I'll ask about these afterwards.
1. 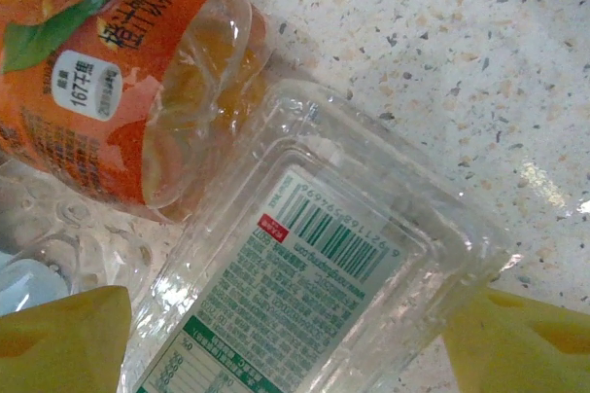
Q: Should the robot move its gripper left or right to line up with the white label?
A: Left
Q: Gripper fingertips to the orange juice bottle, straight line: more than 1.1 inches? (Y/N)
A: Y
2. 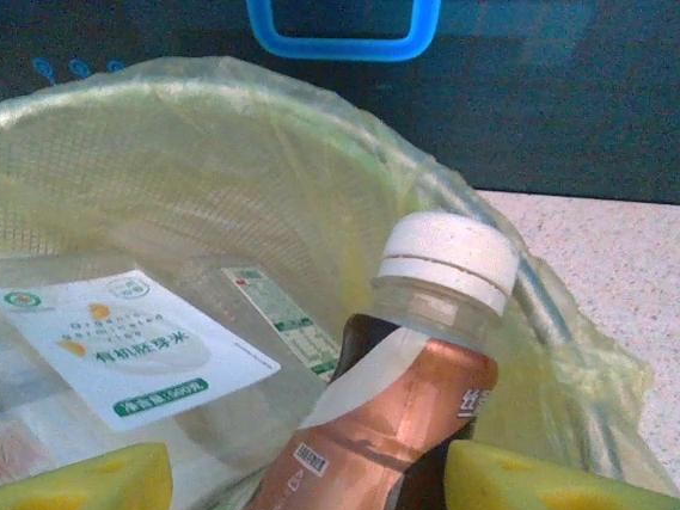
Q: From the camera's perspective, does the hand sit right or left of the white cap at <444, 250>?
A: Left
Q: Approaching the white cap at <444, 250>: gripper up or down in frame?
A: Up
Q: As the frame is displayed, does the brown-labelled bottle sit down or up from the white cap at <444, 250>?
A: Down
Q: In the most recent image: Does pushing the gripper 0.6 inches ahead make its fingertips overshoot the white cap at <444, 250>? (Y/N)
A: N
